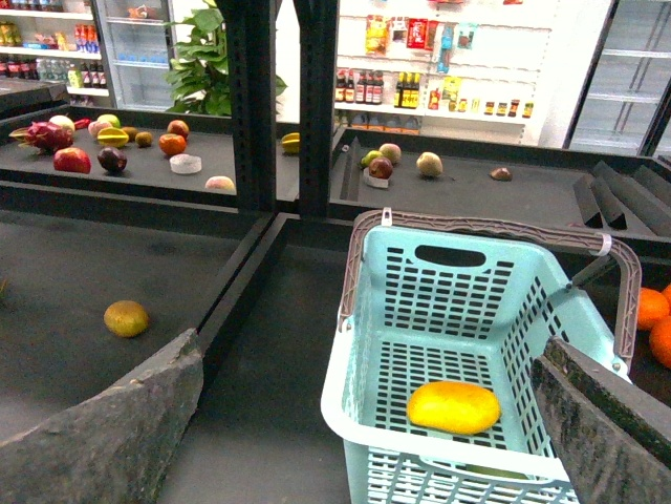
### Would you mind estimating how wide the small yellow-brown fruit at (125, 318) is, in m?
About 0.072 m

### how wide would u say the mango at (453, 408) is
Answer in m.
About 0.063 m

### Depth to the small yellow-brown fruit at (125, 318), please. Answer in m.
About 0.674 m

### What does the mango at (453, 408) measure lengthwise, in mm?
About 119 mm

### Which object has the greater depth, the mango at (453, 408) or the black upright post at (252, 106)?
The black upright post

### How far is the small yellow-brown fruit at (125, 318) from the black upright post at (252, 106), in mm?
About 485 mm

